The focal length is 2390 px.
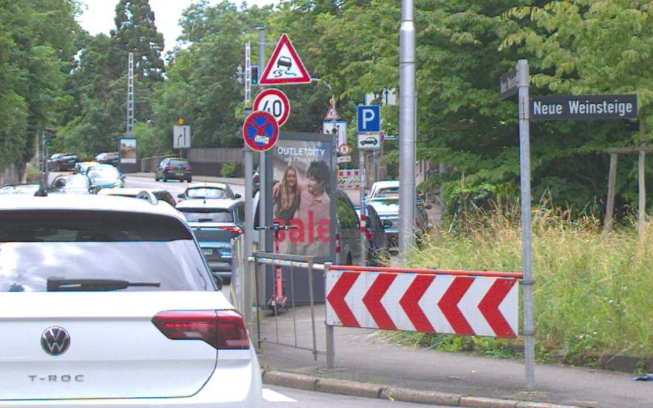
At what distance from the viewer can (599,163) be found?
39268 mm

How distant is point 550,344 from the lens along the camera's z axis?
22565 millimetres

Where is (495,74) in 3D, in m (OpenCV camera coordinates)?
(2.77, -2.11, 39.07)

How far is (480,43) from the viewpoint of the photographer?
1563 inches

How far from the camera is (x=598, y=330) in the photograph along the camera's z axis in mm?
22196

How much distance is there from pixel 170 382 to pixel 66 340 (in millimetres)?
418

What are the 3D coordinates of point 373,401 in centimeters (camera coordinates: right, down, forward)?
(40, 165, 2009)

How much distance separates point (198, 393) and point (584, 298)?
14.4 meters

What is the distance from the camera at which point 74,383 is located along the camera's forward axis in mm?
8762

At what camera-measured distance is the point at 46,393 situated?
8.78 meters

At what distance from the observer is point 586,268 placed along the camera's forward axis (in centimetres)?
2337

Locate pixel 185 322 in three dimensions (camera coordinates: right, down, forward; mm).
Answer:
(-528, 442, 8928)

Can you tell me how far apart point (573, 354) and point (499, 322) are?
2246 millimetres

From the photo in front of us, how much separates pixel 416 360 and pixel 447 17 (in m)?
15.8

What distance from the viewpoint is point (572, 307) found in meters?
22.8

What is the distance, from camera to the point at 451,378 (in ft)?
68.6
